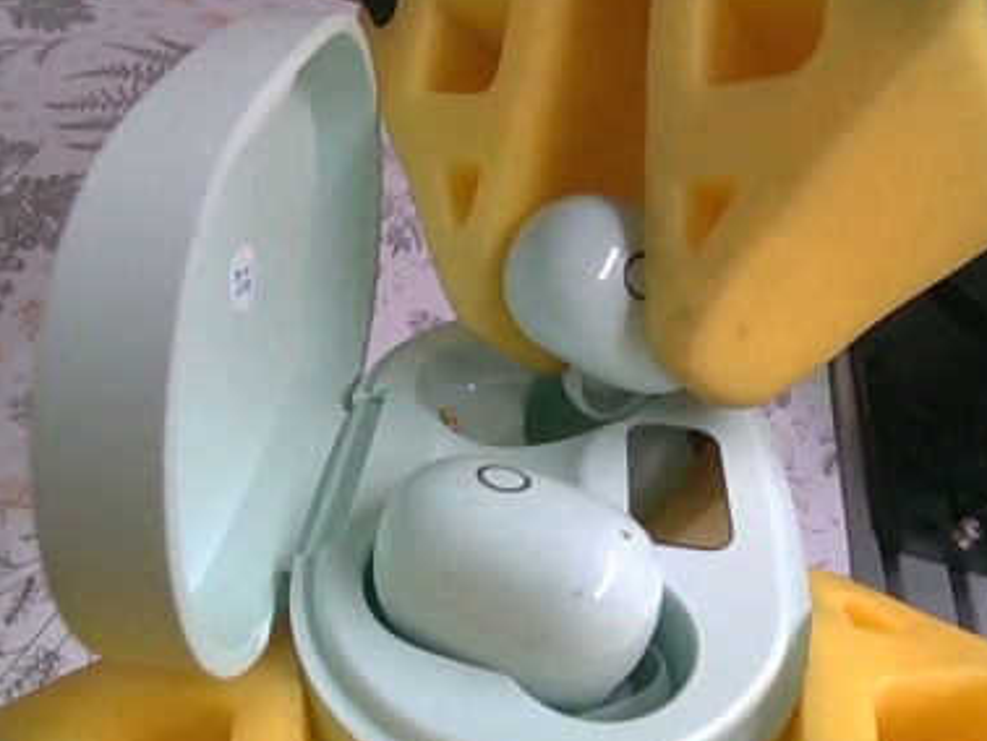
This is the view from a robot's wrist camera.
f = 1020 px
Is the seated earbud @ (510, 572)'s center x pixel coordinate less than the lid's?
no
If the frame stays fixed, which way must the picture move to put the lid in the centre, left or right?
right
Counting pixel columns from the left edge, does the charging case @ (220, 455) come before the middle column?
yes
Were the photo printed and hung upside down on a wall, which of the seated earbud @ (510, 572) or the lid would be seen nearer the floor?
the lid
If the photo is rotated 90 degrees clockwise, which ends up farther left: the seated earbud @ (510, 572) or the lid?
the seated earbud
